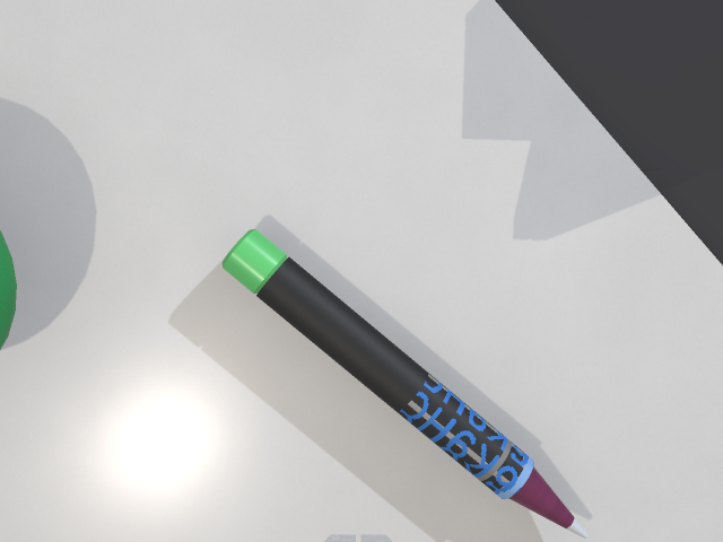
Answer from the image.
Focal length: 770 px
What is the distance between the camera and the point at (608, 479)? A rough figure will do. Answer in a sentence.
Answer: The camera's distance to the point at (608, 479) comes out to 9 in.
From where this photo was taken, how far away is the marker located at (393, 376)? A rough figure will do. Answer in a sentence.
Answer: The camera sees the marker located at (393, 376) at a depth of 8 in.
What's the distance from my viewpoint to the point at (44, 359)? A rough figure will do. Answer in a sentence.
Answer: From the lens, the point at (44, 359) is about 9 in away.
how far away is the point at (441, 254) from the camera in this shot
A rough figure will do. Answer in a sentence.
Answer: From the viewpoint of this photo, the point at (441, 254) is 9 in away.
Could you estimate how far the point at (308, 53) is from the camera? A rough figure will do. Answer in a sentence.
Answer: The point at (308, 53) lies at roughly 8 in from the camera.
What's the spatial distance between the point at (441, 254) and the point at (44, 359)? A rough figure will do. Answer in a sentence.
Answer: Measured in 3D, the distance from the point at (441, 254) to the point at (44, 359) is 5 in.
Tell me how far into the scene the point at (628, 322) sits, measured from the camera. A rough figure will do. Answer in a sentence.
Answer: Looking through the camera, the point at (628, 322) is about 9 in away.
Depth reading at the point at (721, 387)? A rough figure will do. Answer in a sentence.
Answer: Looking through the camera, the point at (721, 387) is about 9 in away.
